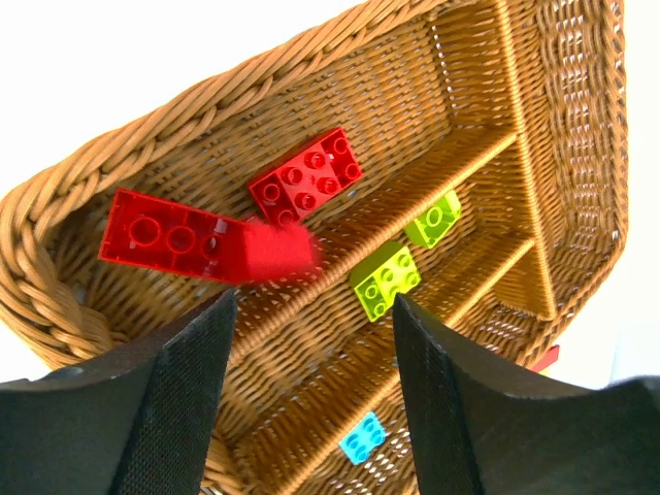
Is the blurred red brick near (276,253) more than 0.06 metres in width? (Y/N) N
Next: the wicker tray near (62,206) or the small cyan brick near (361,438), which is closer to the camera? the wicker tray
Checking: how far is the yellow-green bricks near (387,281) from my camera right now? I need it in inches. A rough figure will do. 11 inches
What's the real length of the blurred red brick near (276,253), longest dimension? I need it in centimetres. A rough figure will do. 10 centimetres
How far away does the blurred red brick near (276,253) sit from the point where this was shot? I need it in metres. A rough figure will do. 0.20 metres
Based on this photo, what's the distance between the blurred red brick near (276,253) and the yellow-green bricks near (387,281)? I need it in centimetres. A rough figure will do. 10 centimetres
